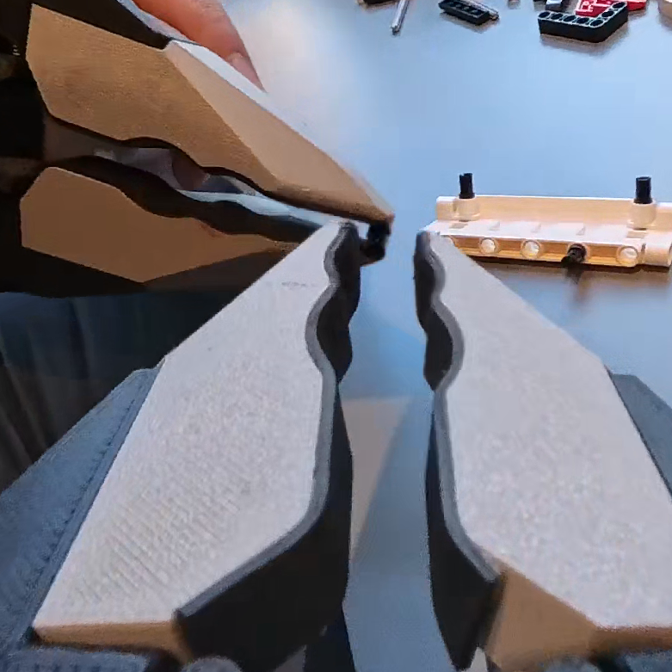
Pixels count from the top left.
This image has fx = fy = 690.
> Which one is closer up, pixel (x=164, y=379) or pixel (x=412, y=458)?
pixel (x=164, y=379)
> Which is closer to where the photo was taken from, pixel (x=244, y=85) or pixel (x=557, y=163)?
pixel (x=244, y=85)
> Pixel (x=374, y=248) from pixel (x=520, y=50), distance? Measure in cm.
~22.7 centimetres
